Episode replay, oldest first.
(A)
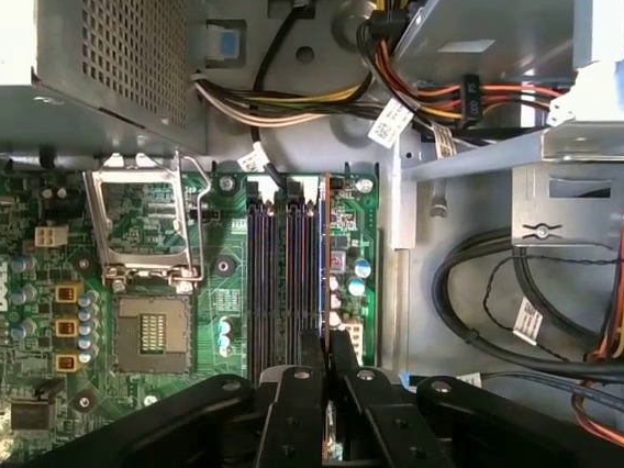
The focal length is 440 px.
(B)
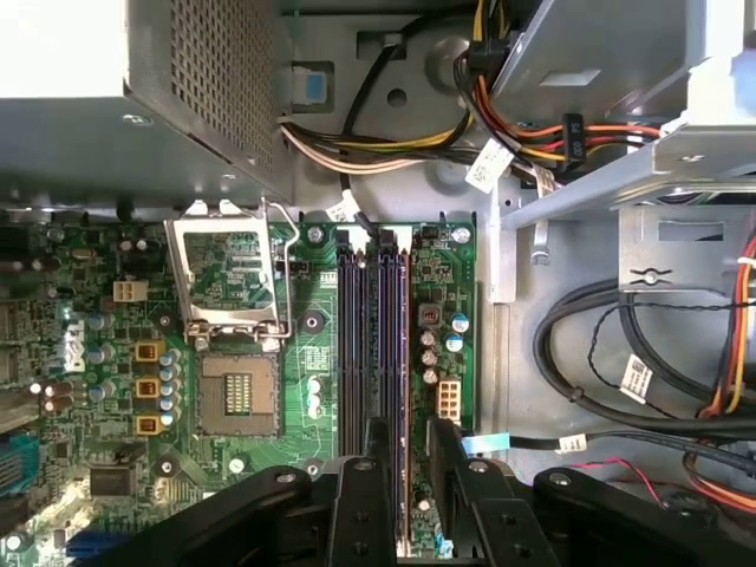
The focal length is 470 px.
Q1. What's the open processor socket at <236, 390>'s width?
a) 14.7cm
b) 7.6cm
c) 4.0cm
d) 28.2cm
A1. c) 4.0cm

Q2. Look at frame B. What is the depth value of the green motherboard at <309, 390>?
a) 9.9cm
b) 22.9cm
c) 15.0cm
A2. b) 22.9cm

